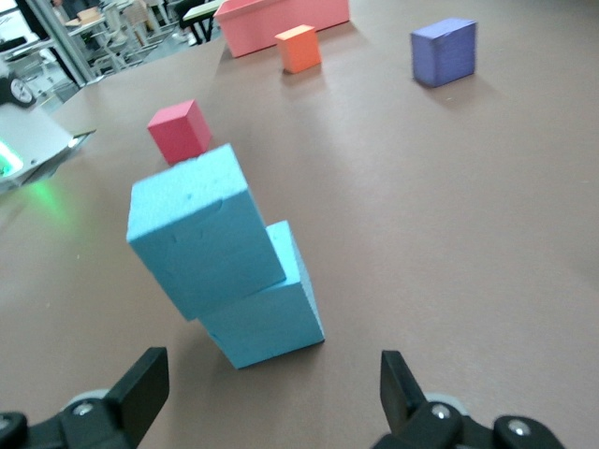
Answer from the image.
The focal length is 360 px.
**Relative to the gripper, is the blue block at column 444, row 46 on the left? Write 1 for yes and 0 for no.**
0

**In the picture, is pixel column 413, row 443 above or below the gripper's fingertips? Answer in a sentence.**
In the picture, pixel column 413, row 443 is below the gripper's fingertips.

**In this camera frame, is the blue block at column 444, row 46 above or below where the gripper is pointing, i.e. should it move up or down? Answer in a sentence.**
In the gripper's camera frame, the direction toward the blue block at column 444, row 46 is up.

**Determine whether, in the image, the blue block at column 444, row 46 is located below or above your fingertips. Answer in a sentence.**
The blue block at column 444, row 46 appears above the fingertips in the image.

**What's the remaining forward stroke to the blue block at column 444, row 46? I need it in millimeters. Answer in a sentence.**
Along the tool axis, the blue block at column 444, row 46 sits beyond the tool tip by 298 mm.

